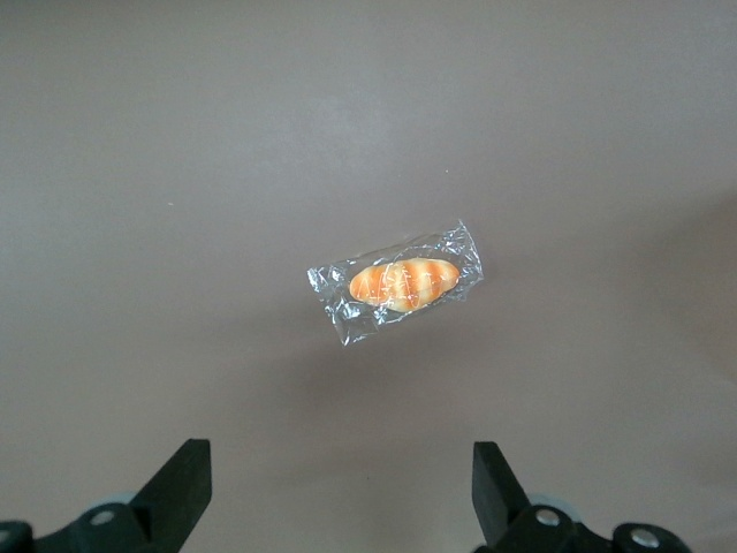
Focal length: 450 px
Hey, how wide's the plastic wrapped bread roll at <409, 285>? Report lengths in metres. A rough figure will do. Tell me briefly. Best guess: 0.06 m.
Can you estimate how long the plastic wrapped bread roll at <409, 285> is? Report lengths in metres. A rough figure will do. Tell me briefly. About 0.13 m.
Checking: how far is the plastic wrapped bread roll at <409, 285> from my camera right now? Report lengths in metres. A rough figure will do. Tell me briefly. Estimated at 0.54 m.
